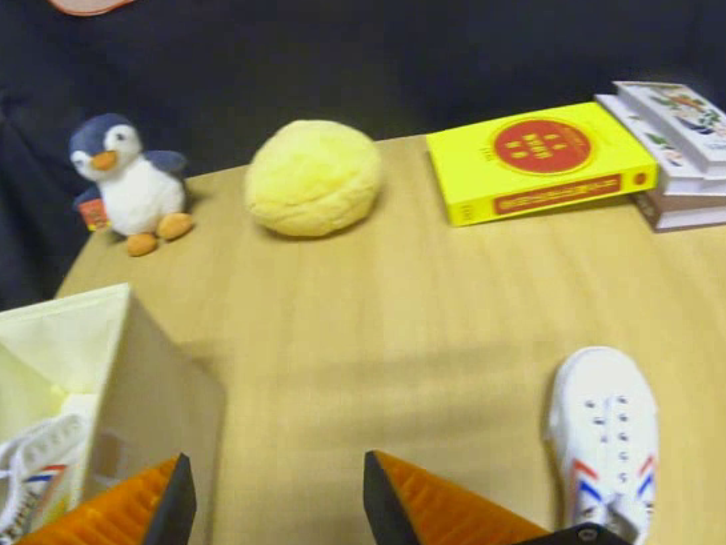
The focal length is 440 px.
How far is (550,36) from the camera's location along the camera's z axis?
542 millimetres

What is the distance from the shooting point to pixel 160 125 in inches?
28.55

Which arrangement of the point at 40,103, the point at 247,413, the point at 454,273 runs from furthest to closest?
the point at 40,103 → the point at 454,273 → the point at 247,413

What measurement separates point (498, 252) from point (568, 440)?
0.237 metres

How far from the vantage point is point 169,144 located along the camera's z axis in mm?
759

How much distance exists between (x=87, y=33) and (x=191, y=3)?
219mm

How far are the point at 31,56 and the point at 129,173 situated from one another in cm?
47.7

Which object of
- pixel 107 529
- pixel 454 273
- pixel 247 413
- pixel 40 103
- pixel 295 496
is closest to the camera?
pixel 107 529

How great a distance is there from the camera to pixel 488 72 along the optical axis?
609mm

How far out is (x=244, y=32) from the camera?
1.903 feet

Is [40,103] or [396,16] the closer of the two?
[396,16]

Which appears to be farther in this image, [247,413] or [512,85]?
[512,85]

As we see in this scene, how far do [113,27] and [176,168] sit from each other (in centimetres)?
37.0

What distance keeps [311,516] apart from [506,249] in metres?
0.342

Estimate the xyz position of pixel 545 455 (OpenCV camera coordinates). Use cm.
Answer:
(14.9, 15.6, 29.1)

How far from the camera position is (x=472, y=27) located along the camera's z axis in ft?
1.814

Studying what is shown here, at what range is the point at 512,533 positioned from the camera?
0.289 ft

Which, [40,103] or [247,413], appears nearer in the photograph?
[247,413]

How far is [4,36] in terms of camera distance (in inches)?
20.12

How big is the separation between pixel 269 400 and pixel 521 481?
0.229 metres

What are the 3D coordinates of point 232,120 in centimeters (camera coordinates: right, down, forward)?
(-22.2, -31.6, 71.5)

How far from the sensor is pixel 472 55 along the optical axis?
0.590m

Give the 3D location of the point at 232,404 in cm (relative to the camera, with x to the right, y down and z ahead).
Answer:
(-11.5, 13.8, 36.7)
